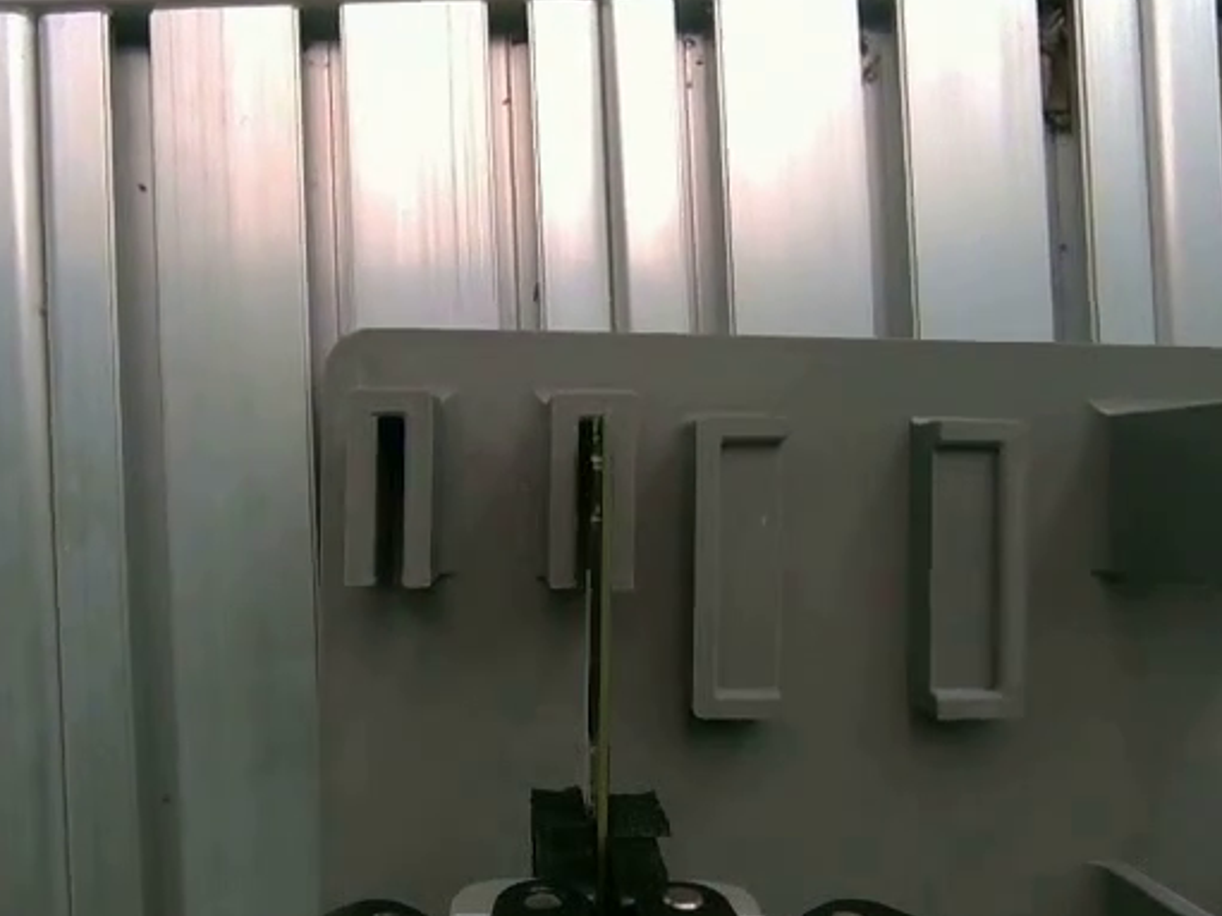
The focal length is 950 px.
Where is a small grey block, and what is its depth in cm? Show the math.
Location: (969, 579)
Edge pixels: (968, 419), (968, 718)
Span in the image = 718 - 419 = 299 px
Physical span ~ 5.8 cm
Distance = focal length * physical span / span in the image = 950 * 5.8 / 299 = 18.4 cm
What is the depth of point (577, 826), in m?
0.14
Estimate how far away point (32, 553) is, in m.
0.20
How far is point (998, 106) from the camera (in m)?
0.20
